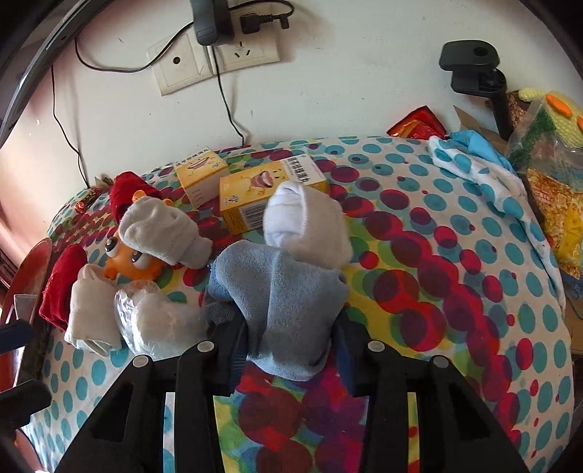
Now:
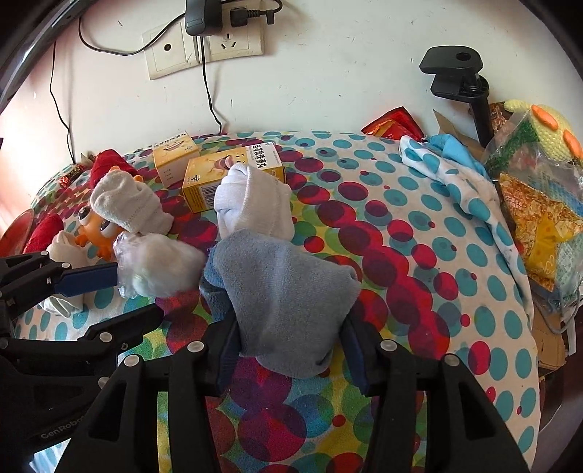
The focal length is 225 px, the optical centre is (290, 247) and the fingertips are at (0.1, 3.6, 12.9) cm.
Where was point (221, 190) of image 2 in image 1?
[273, 212]
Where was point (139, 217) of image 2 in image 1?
[177, 247]
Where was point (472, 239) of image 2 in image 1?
[508, 238]
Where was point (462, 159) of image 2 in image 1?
[488, 155]
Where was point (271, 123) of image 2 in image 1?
[295, 132]
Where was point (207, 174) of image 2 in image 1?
[246, 193]
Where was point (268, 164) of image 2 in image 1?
[311, 178]
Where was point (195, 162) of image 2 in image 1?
[228, 180]
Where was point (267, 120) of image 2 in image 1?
[291, 129]
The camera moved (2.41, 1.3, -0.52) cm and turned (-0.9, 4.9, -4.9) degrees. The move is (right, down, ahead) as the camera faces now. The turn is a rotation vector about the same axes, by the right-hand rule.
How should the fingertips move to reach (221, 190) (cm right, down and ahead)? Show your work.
Same point in image 1: (273, 212)
Lens distortion: too large to triangulate
Depth by eye ≈ 14.0 cm
Right of the camera ≈ -4.5 cm
Down from the camera ≈ -3.8 cm
From the fingertips = (right, down, depth) - fingertips = (-4.5, -3.8, 14.0) - (0.1, 3.6, 12.9) = (-4.6, -7.4, 1.1) cm
Between the fingers? no
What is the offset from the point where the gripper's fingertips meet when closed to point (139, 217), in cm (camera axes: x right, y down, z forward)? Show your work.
Same point in image 1: (177, 247)
Lens distortion: too large to triangulate
Depth by eye ≈ 13.8 cm
Right of the camera ≈ -11.2 cm
Down from the camera ≈ -2.2 cm
From the fingertips = (right, down, depth) - fingertips = (-11.2, -2.2, 13.8) - (0.1, 3.6, 12.9) = (-11.3, -5.8, 0.9) cm
Between the fingers? no
